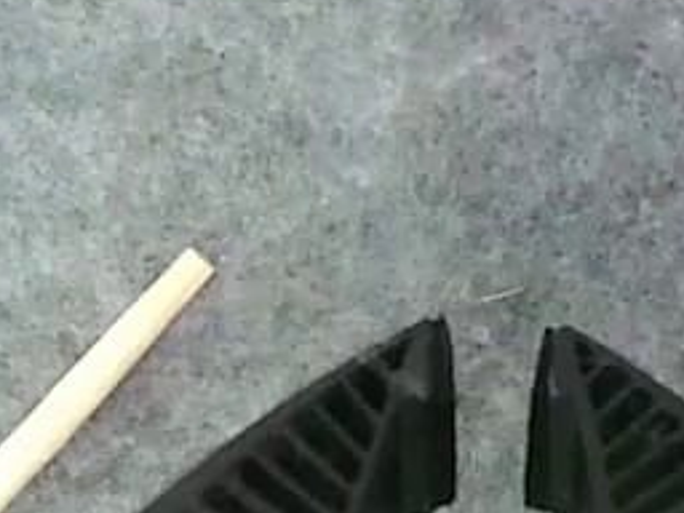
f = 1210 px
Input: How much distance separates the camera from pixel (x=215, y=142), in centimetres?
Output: 15.6 cm.
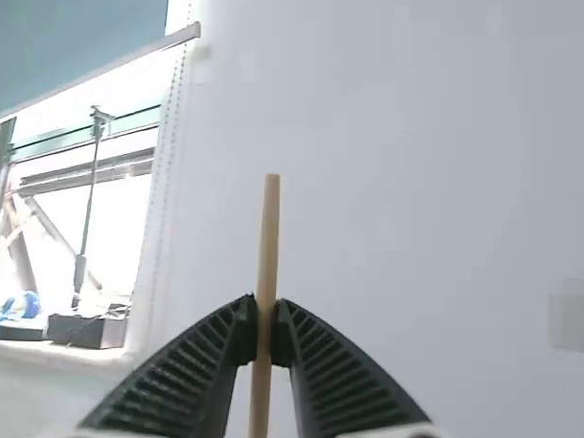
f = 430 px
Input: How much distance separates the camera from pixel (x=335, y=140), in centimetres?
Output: 59.2 cm.
